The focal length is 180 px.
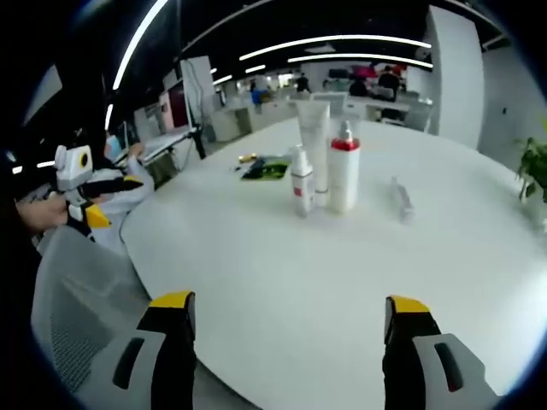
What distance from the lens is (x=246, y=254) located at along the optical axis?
26.7 centimetres

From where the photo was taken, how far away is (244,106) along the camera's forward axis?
2.863m

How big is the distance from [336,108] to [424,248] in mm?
1890

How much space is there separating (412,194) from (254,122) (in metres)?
3.041

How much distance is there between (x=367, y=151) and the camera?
51.2cm

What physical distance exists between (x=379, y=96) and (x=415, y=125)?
5.435ft

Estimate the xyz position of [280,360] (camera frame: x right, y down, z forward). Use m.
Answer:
(-0.004, 0.154, 0.144)

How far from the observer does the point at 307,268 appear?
0.768 ft

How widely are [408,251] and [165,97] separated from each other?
1075 mm

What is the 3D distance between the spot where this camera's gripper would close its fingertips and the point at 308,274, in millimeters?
104

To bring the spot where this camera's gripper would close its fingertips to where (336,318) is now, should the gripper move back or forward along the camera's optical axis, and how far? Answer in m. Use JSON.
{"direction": "forward", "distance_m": 0.047}

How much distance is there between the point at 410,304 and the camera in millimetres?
77

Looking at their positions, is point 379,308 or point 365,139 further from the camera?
point 365,139

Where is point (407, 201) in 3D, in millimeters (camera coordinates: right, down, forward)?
(215, -23, 264)

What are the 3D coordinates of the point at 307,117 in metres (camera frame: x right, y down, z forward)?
(0.034, -0.145, 0.242)

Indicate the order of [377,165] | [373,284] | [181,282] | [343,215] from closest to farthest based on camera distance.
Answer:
[373,284] → [181,282] → [343,215] → [377,165]

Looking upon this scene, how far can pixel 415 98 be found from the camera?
2.347 m

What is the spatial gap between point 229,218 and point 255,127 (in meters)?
2.981

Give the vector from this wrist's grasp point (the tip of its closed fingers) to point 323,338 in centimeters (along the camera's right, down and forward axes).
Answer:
(3.1, 7.9, 3.1)

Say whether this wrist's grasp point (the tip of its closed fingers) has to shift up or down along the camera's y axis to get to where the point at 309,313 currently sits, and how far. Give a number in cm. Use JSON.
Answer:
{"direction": "down", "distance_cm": 5.9}

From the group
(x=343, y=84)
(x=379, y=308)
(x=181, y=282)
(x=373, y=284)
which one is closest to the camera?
(x=379, y=308)

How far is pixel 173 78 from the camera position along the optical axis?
2.964m

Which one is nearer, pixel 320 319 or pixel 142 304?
pixel 320 319

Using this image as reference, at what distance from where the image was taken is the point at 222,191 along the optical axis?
43.0cm

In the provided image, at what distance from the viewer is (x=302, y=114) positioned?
0.248 meters

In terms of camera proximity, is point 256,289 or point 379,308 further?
point 256,289

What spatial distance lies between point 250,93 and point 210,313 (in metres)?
3.355
